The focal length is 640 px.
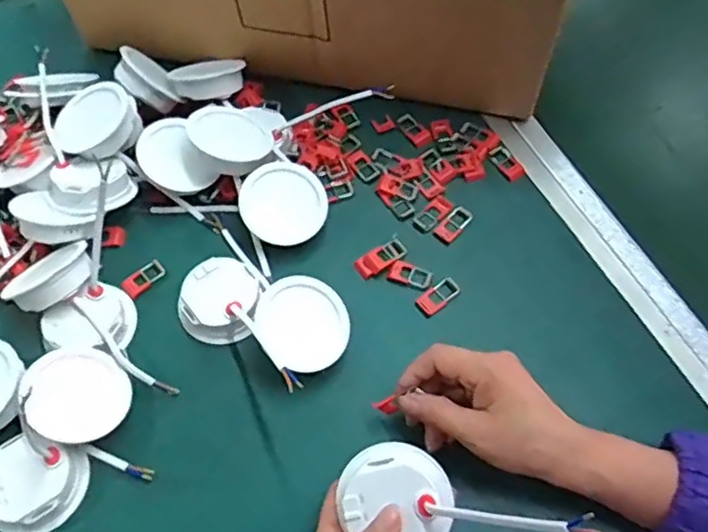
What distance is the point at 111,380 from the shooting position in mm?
480

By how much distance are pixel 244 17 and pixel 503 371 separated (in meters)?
0.384

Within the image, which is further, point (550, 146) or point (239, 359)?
point (550, 146)

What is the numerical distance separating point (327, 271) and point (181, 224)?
14.0cm

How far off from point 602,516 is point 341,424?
0.622 feet

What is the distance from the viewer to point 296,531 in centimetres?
46.0

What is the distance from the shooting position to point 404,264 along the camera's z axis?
54.1cm

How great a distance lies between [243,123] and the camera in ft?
1.877

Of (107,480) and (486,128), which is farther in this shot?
(486,128)

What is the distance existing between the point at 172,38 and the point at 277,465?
1.358 feet

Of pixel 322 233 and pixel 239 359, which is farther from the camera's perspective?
pixel 322 233

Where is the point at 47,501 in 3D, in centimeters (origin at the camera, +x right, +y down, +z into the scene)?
(-21.0, 16.2, 44.1)

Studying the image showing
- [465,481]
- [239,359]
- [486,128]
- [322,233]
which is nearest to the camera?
[465,481]

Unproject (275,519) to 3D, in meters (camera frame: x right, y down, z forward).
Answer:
(-0.057, 0.182, 0.463)

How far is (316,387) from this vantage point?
493 millimetres

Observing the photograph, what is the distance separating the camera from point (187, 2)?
573mm

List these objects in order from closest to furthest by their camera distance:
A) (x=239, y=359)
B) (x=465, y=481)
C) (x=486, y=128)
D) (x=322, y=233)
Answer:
(x=465, y=481), (x=239, y=359), (x=322, y=233), (x=486, y=128)

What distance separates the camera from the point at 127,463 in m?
0.468

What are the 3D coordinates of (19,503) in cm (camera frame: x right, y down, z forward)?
(-22.8, 16.2, 43.8)

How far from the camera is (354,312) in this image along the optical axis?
51.4cm

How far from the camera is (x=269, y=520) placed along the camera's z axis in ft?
1.519

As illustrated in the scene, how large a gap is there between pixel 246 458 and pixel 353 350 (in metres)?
0.113

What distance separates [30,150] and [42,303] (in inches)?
6.36
